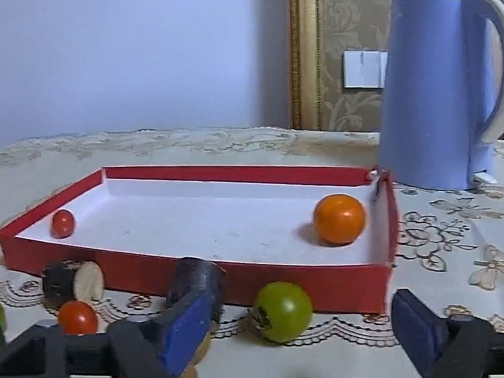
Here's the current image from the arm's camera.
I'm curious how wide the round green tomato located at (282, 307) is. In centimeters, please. Something like 3.3 cm.
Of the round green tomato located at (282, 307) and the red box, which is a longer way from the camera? That's the red box.
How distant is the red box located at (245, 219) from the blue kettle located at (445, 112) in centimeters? It comes to 24.6 cm.
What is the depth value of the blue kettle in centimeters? It's about 43.4 cm away.
